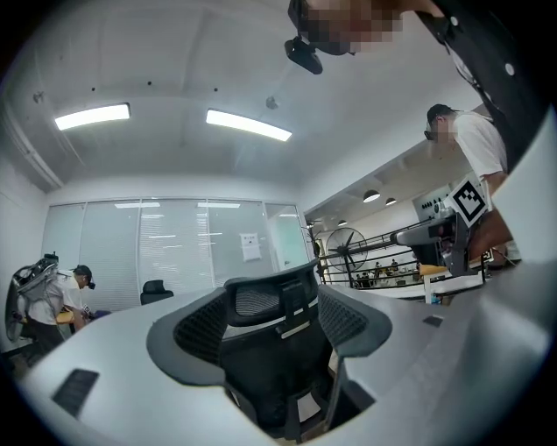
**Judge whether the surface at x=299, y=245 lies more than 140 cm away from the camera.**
Yes

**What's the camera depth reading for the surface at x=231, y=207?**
218 cm

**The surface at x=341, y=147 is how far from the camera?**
232 cm

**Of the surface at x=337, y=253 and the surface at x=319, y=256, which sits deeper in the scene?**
The surface at x=319, y=256

